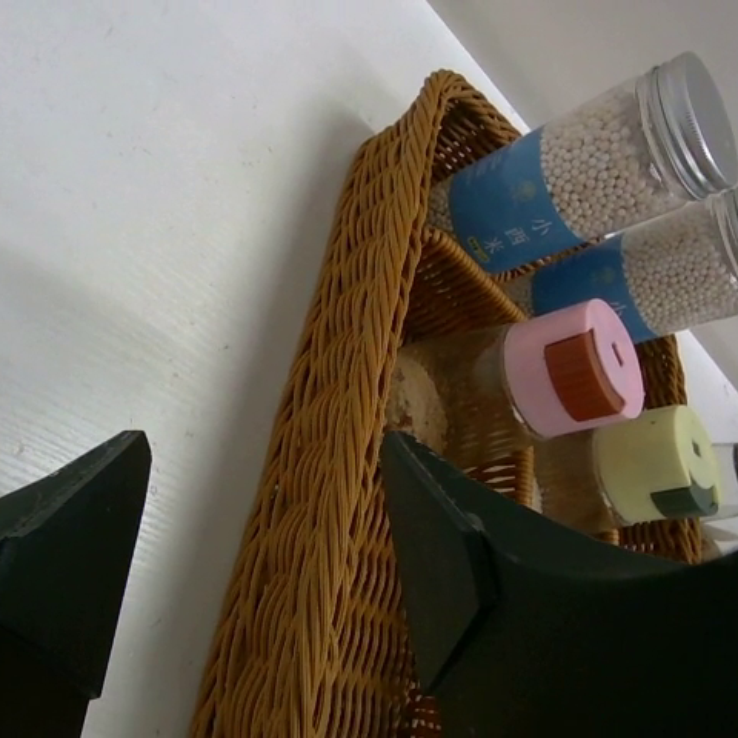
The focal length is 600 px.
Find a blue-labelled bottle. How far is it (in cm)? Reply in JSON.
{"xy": [643, 149], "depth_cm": 23.7}
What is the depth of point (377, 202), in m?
0.289
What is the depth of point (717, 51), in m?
0.465
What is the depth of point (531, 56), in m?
0.511
